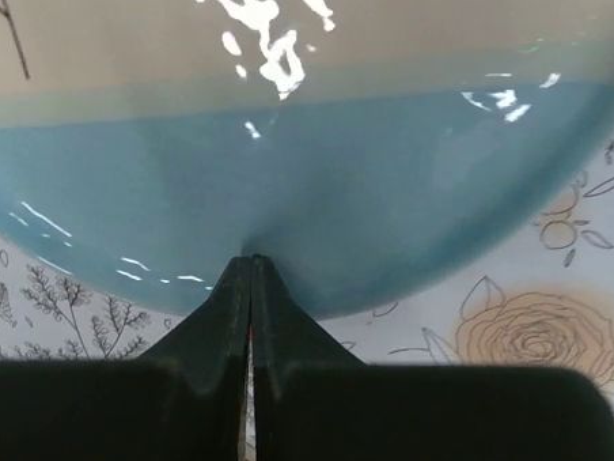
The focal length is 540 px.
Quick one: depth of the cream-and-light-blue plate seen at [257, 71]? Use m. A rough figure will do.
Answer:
roughly 0.12m
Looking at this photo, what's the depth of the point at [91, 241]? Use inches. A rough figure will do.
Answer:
roughly 6in
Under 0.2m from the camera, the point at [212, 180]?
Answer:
yes
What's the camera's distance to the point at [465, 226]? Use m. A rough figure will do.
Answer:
roughly 0.14m
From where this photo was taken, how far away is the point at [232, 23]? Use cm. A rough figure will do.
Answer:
roughly 12cm
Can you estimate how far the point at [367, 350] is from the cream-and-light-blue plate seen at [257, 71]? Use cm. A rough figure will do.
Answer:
roughly 9cm
